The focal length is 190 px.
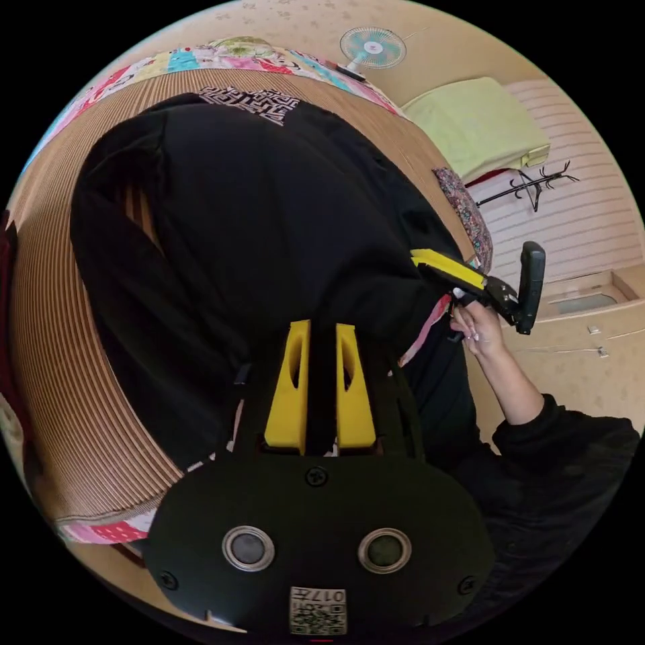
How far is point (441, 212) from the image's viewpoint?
1.469ft

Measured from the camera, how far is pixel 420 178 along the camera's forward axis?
1.404ft

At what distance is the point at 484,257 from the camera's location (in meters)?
0.60

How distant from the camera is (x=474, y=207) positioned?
599 mm

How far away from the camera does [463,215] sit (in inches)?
21.43

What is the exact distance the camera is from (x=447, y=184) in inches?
20.33

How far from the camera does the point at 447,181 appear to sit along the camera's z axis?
0.52 metres
